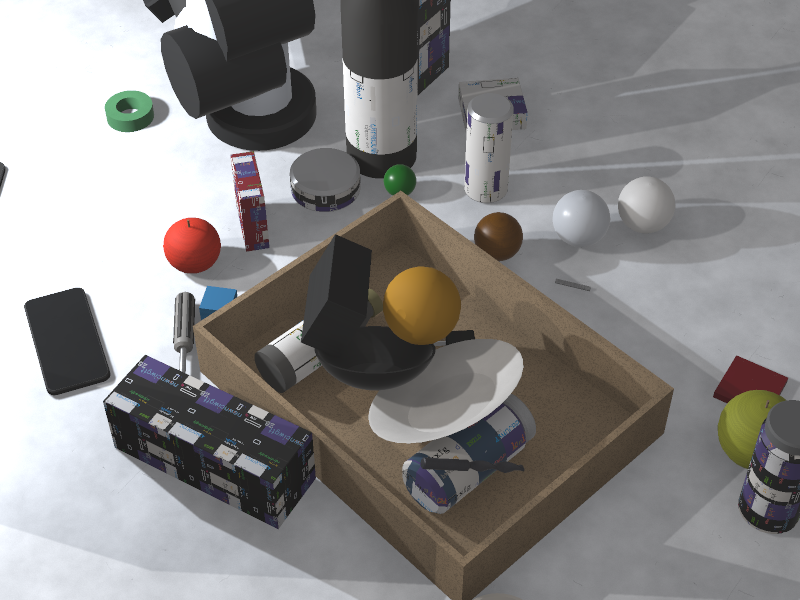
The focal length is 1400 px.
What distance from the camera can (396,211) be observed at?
1608 millimetres

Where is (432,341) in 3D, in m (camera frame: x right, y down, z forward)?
(0.034, 0.043, 1.447)

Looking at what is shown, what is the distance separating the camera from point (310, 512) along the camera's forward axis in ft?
4.590

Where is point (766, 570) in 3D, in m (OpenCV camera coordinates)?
(0.354, 0.261, 1.353)

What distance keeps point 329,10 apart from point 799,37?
649 millimetres

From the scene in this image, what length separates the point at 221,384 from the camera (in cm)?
149.3

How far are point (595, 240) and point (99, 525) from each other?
642 millimetres

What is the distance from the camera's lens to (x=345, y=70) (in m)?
1.637

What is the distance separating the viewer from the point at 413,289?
1425mm

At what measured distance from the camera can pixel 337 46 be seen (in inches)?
75.05

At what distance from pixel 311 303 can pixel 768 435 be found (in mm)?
479

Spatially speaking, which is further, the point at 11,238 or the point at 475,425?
the point at 11,238

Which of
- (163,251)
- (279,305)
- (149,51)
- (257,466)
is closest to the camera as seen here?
(257,466)

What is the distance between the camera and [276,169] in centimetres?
174.0

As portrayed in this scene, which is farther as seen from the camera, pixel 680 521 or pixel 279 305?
pixel 279 305

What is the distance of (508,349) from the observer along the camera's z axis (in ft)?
4.718

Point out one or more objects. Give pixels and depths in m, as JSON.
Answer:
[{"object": "plate", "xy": [448, 392], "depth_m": 1.445}, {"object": "box", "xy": [211, 440], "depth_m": 1.361}]

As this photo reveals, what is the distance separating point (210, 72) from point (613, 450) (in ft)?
2.160
